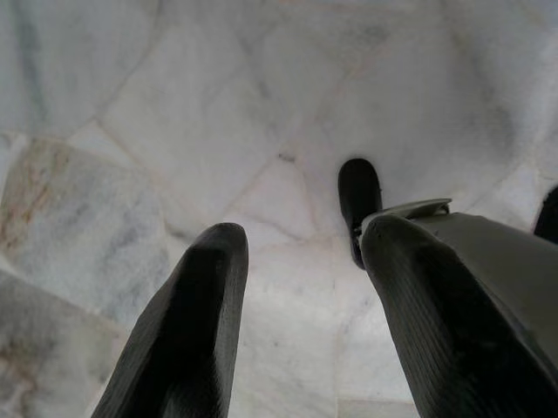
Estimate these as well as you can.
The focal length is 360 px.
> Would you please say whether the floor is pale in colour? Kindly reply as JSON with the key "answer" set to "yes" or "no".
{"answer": "yes"}
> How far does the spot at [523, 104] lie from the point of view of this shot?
Depth: 60.3 cm.
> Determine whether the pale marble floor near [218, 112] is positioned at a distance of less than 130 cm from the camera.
yes
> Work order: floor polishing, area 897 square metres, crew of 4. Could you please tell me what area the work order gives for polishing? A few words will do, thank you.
897 square metres
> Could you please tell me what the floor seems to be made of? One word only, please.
Marble
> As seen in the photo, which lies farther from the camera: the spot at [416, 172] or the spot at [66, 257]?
The spot at [66, 257], I'd say.
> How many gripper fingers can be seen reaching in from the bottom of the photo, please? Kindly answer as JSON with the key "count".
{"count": 2}
